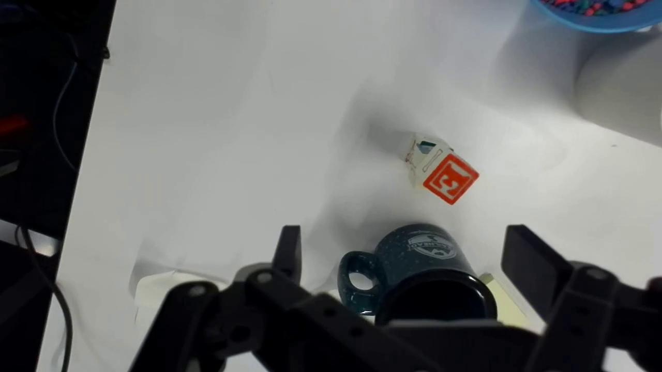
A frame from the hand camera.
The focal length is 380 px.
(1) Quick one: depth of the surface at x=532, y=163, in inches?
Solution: Around 14.3 in.
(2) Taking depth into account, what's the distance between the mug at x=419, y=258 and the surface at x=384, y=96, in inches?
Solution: Around 5.7 in.
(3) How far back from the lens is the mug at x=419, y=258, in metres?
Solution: Around 0.322 m.
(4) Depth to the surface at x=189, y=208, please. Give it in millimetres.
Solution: Around 382 mm.
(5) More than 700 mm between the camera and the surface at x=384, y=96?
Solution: No.
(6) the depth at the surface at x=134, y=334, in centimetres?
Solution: Around 44.6 cm.
